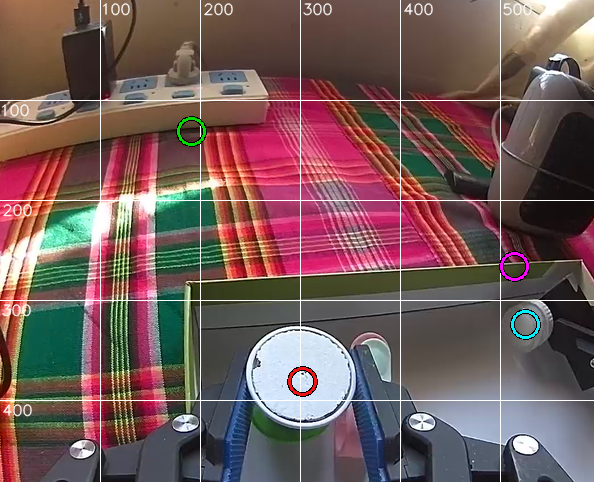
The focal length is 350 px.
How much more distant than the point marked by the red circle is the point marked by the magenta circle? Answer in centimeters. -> 7
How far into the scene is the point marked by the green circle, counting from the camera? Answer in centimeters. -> 27
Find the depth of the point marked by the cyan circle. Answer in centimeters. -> 15
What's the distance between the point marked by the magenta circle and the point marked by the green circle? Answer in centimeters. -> 25
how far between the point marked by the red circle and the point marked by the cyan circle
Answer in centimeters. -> 13
